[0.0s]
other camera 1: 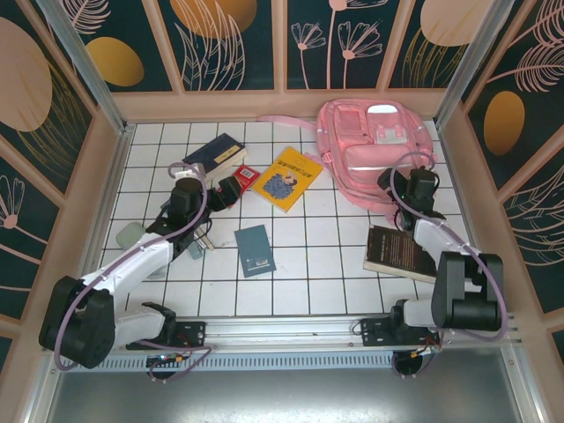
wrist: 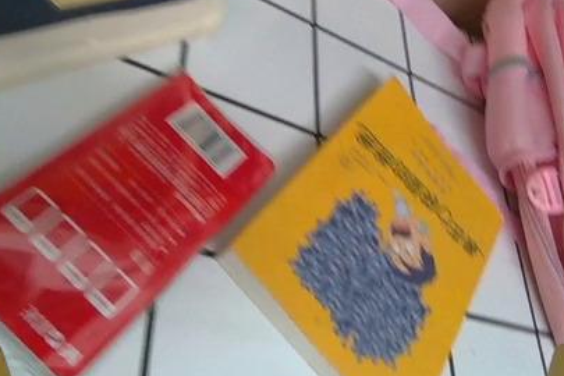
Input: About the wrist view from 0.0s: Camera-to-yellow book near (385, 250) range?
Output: Maybe 33.1 centimetres.
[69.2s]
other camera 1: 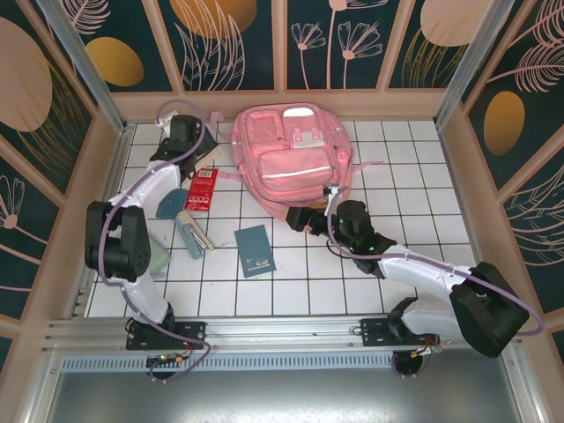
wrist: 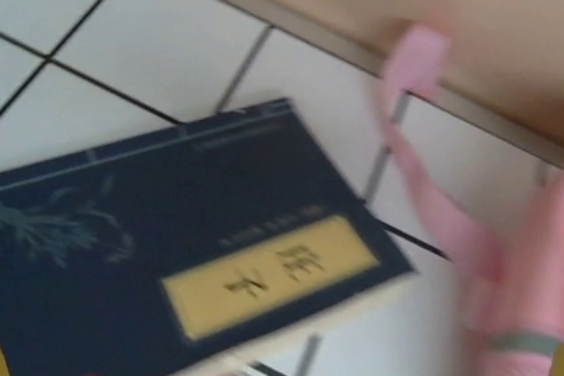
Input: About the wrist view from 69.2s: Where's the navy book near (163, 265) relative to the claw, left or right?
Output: My answer: left.
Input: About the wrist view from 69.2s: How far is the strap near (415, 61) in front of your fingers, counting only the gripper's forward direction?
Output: I'd say 27.9 centimetres.
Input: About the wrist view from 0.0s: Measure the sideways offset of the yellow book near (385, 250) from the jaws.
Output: About 6.6 centimetres right, I think.
